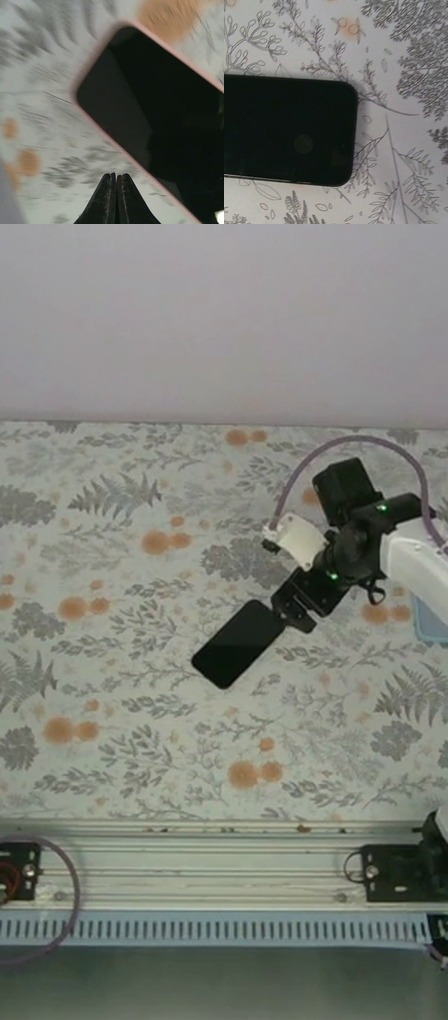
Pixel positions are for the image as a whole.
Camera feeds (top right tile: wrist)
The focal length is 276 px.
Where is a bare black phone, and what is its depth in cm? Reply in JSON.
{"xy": [251, 130], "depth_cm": 18.9}
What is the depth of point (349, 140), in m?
0.185
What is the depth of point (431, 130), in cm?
19.1
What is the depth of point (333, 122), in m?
0.185
